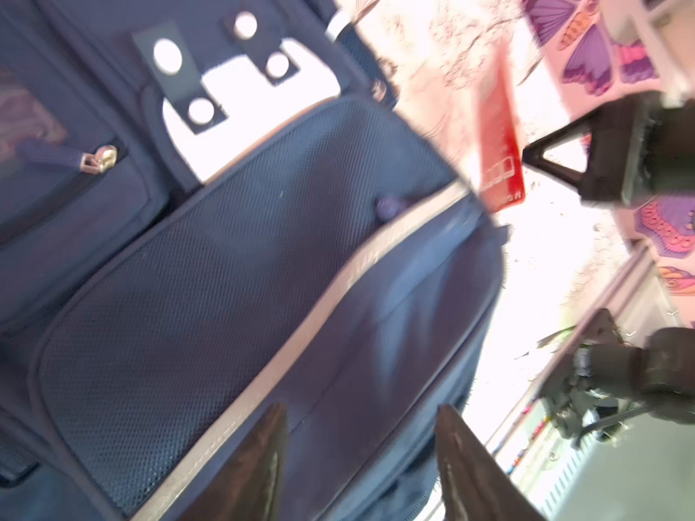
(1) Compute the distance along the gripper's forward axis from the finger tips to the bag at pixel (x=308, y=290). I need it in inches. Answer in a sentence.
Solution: To be level with the bag at pixel (x=308, y=290), the gripper must still advance 3.5 in.
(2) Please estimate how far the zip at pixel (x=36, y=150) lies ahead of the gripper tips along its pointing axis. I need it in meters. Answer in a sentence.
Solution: Counting only the direction the gripper points, the zip at pixel (x=36, y=150) is ahead of the jaw tips by 0.097 m.
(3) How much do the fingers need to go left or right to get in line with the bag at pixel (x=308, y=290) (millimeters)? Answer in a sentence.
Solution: For the fingers to line up with the bag at pixel (x=308, y=290), the hand should shift 30 mm to the left.
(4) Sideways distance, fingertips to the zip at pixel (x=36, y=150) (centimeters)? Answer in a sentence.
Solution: The off-center distance of the zip at pixel (x=36, y=150) from the gripper centerline is 16.4 cm to the left.
